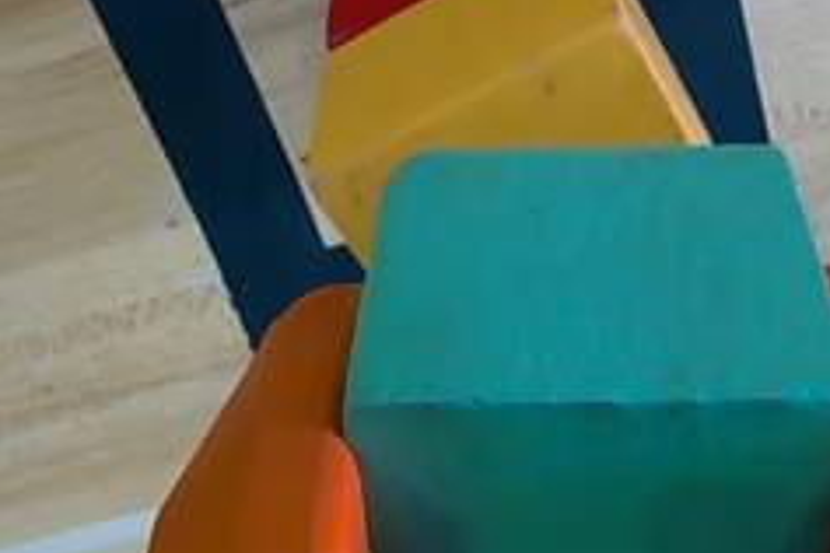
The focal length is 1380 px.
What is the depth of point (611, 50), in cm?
14.8
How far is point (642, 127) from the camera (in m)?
0.152
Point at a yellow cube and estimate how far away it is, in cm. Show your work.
Location: (537, 50)
Endpoints: (317, 191), (650, 26)
Span in pixels = sqrt((650 - 317)**2 + (191 - 26)**2) = 372 px
Actual span ~ 4.1 cm
Depth = focal length * actual span / span in pixels = 1380 * 4.1 / 372 = 15.2 cm
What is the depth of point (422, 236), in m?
0.126
